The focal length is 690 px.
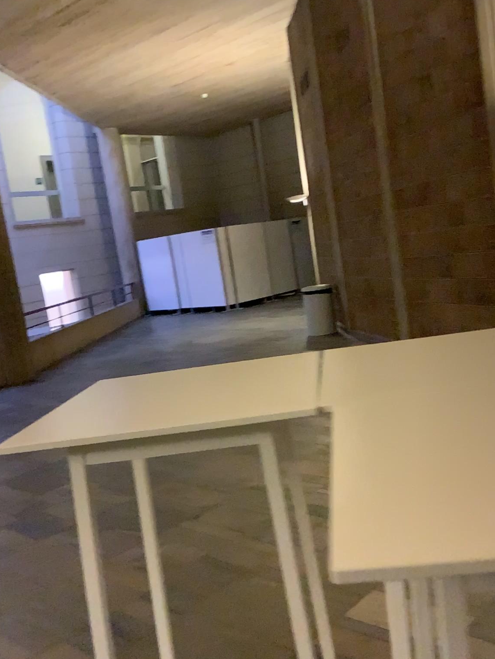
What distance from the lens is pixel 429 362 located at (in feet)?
4.57

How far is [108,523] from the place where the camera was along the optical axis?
4.17 metres

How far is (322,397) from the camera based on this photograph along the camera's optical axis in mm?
1269

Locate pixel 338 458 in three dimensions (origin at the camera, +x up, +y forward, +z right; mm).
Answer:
(-169, 896, 119)

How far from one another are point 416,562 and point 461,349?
36.2 inches

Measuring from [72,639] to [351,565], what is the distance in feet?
8.44

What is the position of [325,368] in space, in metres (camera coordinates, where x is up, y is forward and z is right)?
(-0.08, 1.46, 0.17)

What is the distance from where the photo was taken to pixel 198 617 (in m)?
2.81

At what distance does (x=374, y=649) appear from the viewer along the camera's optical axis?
2.38 m

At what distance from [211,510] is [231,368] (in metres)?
2.49

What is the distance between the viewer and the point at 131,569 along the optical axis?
3.34m

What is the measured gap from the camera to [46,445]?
1316 millimetres

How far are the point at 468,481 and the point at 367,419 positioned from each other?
0.31 metres

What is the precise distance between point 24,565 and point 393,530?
10.9ft

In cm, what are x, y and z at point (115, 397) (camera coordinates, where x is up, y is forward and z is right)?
(-15, 151, -29)

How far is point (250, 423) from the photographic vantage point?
4.16 ft

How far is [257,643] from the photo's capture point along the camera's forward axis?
8.44 ft
